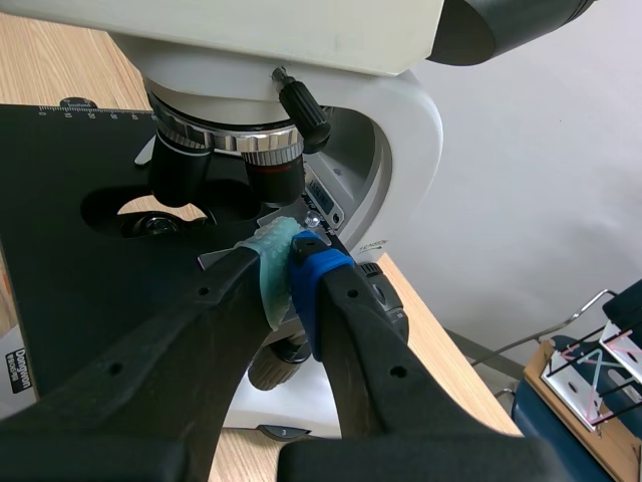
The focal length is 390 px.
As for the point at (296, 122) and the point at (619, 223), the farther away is the point at (619, 223).
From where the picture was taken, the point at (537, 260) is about 1.248 m away.
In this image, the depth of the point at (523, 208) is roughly 1.149 m.
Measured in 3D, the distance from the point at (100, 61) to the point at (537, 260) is 1.255 m.
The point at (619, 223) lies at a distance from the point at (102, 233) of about 1.365 m.
